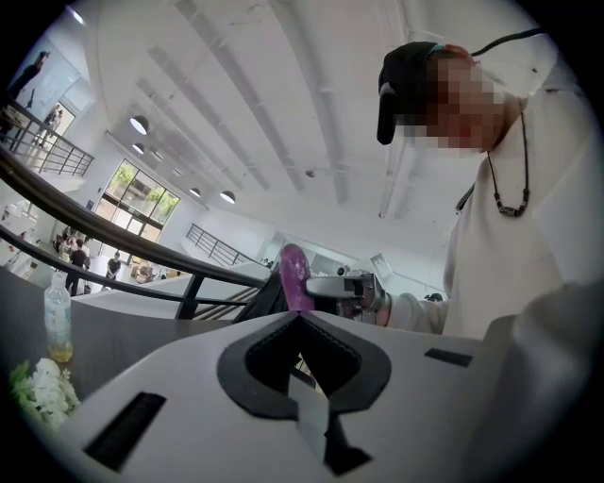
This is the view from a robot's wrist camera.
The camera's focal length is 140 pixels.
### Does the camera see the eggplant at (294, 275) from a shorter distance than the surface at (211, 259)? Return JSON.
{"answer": true}

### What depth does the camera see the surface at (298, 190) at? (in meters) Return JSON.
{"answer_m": 4.480}

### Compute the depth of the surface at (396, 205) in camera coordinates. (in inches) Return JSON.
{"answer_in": 107.1}

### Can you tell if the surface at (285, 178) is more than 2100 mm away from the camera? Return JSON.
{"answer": true}

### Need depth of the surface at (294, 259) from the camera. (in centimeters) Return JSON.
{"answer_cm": 20.6}

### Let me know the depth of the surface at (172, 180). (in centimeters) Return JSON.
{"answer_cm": 458.0}

